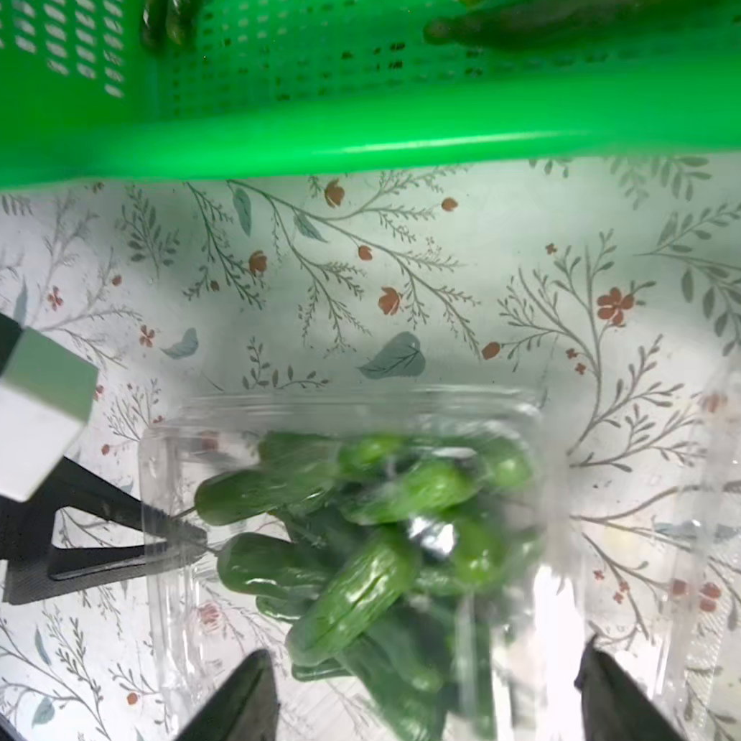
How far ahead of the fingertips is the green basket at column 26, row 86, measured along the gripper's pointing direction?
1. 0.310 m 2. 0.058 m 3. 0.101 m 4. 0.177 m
4.
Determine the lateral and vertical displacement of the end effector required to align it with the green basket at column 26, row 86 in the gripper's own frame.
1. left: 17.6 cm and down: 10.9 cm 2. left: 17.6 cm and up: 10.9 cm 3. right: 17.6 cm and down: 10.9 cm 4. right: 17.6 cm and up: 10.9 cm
2.
